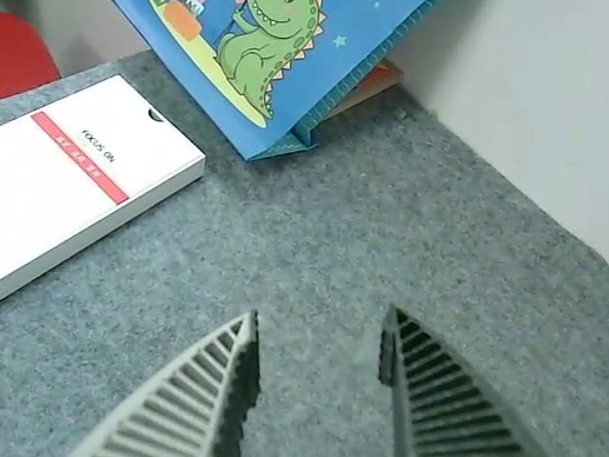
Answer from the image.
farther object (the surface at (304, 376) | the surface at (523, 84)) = surface at (523, 84)
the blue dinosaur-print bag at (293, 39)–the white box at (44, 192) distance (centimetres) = 17
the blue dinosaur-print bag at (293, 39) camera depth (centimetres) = 32
